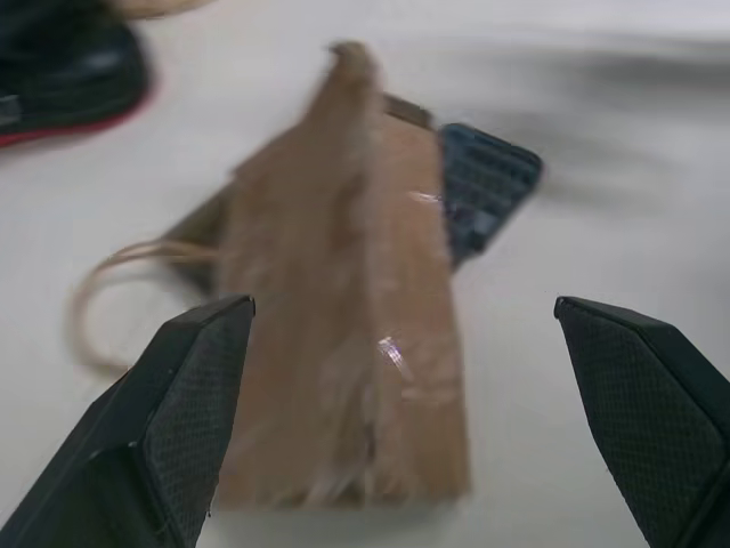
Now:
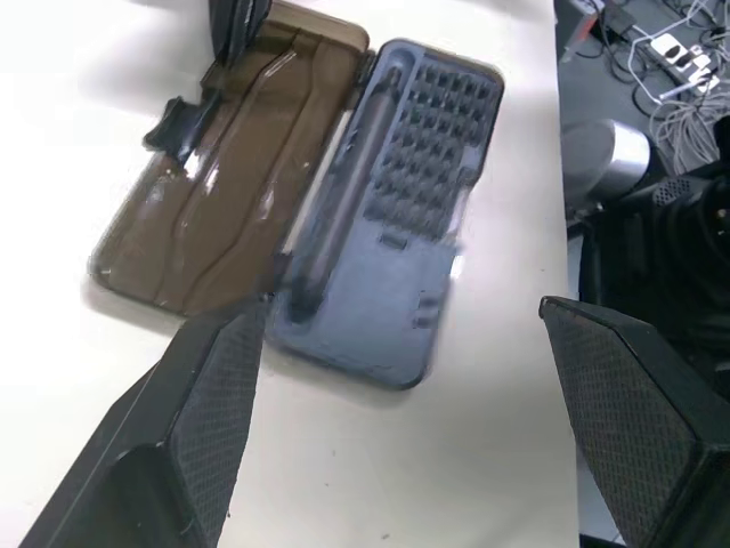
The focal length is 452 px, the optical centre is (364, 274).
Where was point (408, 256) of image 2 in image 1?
hidden
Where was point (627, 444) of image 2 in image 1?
on the gripper
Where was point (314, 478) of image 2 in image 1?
out of view
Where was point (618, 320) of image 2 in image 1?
on the gripper
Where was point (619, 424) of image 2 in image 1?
on the gripper
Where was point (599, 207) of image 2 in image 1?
out of view
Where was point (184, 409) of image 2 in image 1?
on the gripper
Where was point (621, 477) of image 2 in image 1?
on the gripper
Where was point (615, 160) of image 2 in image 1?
out of view
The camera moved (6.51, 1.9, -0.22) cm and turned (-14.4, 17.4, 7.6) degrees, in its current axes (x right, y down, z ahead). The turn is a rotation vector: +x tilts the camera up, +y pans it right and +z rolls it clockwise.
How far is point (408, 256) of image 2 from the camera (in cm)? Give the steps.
In image 1: hidden, so can't triangulate
Estimated depth ≈ 23.2 cm
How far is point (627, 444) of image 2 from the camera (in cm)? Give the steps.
In image 1: it moves with the camera, so can't triangulate
Estimated depth ≈ 7.0 cm
